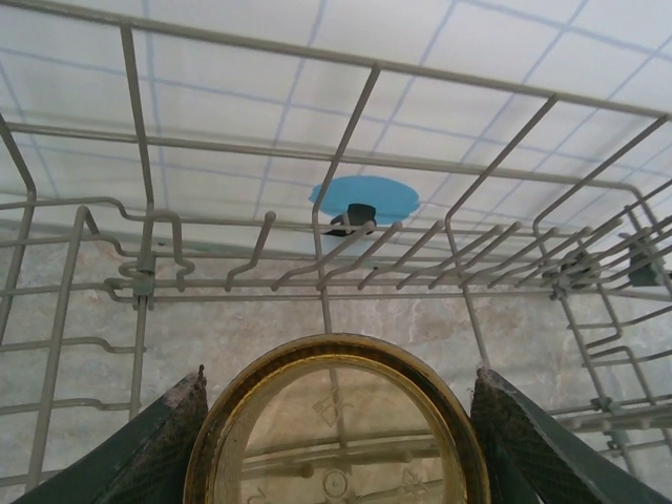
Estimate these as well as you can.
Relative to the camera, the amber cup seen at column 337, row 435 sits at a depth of 8.7 cm.
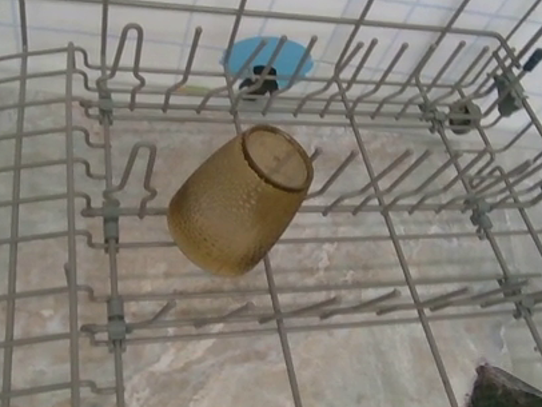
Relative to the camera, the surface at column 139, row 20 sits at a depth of 45.4 cm.
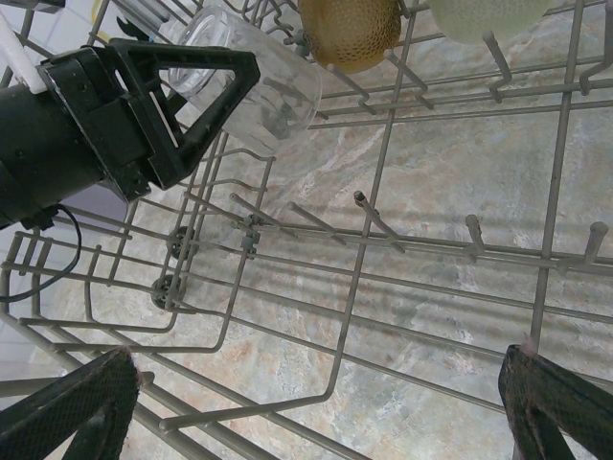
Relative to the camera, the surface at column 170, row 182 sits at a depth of 18.8 cm.
